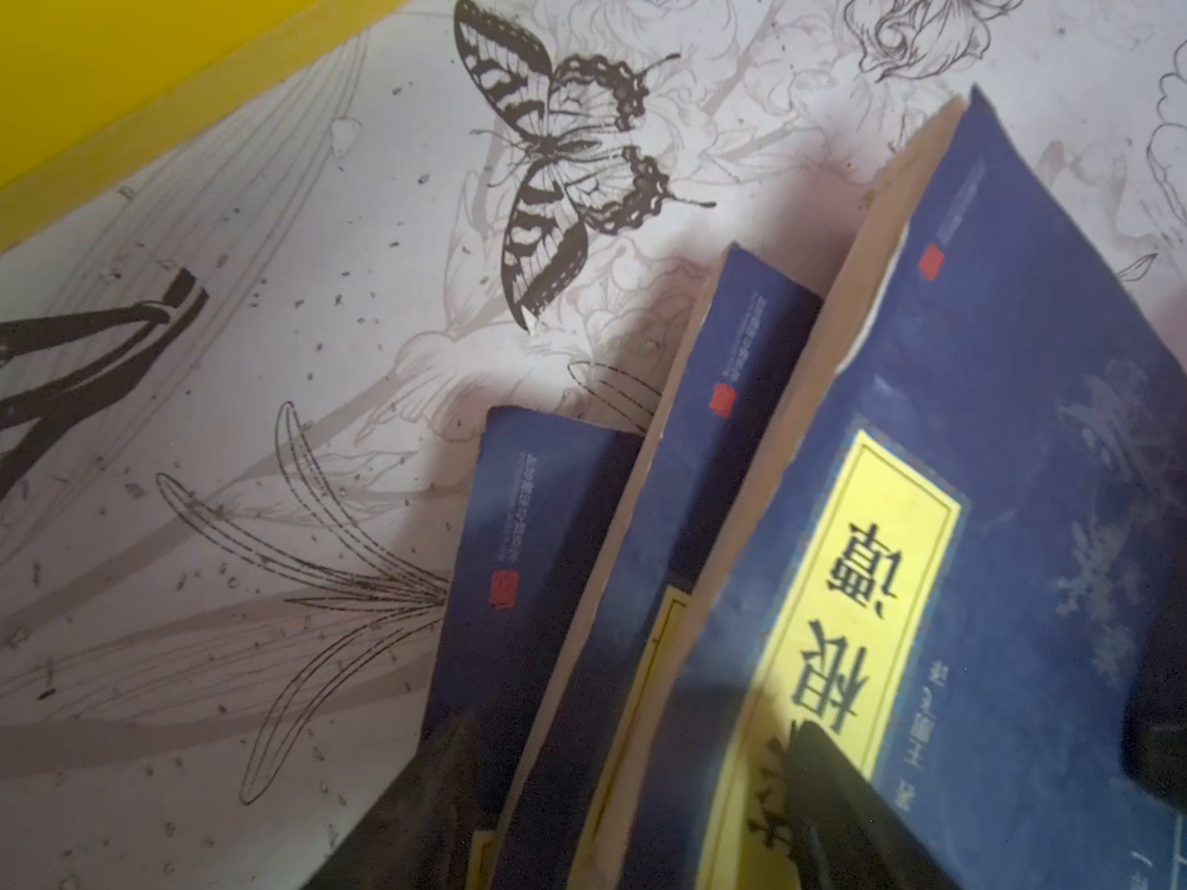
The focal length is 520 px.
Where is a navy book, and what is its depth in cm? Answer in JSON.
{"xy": [748, 326], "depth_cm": 12.0}
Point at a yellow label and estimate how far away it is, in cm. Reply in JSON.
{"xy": [846, 624], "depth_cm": 10.1}
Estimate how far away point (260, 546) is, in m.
0.12
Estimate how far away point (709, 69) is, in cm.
15.9
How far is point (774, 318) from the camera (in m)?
0.12
